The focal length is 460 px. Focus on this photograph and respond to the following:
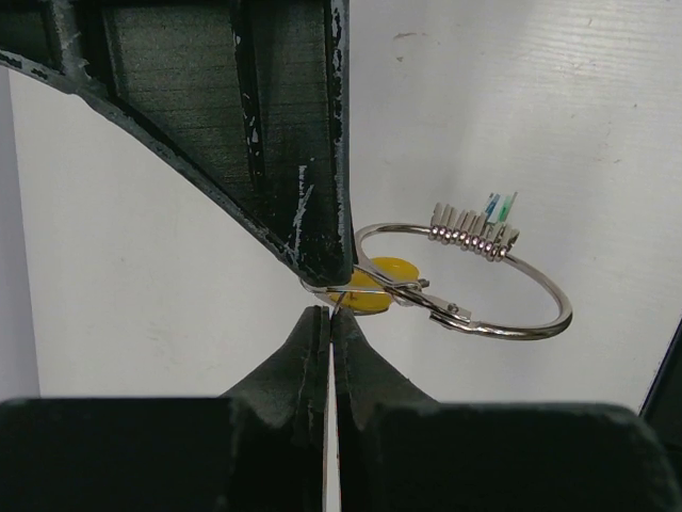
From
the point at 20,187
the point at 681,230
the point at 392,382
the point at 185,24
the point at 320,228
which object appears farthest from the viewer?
the point at 20,187

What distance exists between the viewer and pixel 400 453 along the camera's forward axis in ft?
0.11

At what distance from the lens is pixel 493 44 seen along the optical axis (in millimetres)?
325

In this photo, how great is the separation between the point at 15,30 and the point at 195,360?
48.3 centimetres

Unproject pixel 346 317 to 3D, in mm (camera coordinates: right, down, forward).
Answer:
(2, 17, 131)

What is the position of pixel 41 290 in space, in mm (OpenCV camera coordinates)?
(-418, 48, 636)

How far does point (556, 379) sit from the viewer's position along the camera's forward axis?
0.37 m

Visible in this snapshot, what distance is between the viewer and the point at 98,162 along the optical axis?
52.1 centimetres

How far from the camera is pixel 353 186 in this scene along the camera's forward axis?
1.307ft

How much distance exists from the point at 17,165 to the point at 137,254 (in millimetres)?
214

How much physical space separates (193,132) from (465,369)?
343 mm

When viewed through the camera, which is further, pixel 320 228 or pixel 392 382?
pixel 320 228

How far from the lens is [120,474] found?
3.0cm

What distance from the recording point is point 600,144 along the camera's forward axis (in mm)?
314

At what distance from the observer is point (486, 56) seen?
1.078 feet

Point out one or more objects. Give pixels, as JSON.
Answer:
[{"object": "keyring", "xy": [519, 319]}]

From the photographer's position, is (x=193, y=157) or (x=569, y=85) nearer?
(x=193, y=157)

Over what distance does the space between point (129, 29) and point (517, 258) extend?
12.33 inches
